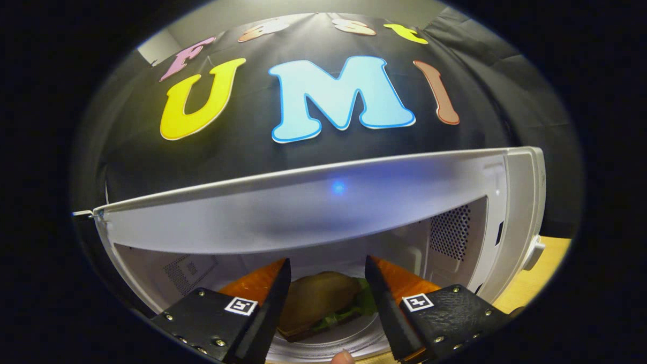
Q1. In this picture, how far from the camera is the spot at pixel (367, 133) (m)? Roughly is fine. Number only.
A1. 0.38

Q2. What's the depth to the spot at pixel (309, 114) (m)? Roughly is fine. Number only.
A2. 0.37

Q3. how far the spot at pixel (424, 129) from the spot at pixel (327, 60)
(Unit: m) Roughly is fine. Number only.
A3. 0.36

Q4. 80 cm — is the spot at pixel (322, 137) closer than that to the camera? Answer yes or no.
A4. Yes

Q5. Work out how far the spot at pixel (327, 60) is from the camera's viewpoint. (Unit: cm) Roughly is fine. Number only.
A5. 39

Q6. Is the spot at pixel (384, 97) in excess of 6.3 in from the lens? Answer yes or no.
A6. Yes

